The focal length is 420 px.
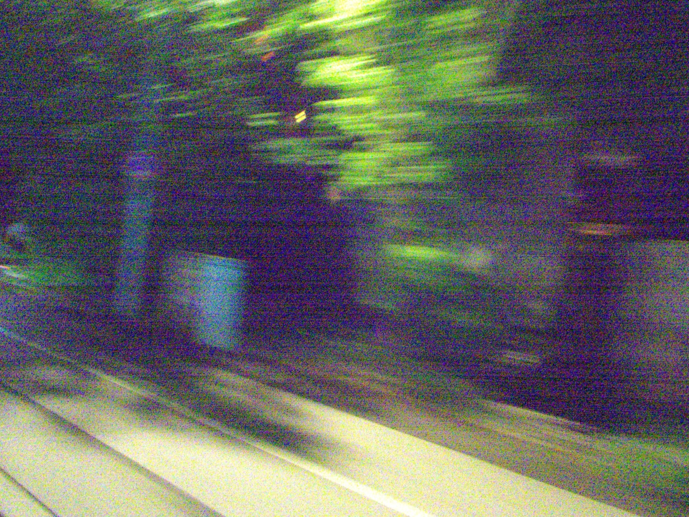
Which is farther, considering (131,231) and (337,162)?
(131,231)

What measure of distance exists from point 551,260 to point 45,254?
43.6 feet

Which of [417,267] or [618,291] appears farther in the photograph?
[618,291]

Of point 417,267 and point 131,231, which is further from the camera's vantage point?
point 131,231

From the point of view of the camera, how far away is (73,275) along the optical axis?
7.18 metres

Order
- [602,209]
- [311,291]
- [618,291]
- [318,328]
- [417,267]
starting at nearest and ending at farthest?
[417,267], [618,291], [318,328], [311,291], [602,209]

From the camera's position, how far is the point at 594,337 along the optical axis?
6742mm

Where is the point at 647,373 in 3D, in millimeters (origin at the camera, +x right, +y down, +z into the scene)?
(3276, 1193, 4616)

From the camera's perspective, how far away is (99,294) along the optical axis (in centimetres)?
763

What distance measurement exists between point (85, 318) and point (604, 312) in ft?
26.4

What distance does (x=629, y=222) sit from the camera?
14.5m

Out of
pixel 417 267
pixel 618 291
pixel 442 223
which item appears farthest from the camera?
pixel 618 291

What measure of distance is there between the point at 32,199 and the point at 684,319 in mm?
9933

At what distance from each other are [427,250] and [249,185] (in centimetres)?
598

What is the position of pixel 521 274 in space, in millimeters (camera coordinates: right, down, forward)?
(5698, 504, 13798)

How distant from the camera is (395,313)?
5421 mm

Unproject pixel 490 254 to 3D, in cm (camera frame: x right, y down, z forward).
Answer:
(486, -11, 1427)

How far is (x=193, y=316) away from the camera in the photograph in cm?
537

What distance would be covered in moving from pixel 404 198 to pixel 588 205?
1243 cm

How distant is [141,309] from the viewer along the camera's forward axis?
22.4 feet

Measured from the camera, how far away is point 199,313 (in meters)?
5.32

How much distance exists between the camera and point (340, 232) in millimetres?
13510

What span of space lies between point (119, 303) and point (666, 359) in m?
7.31
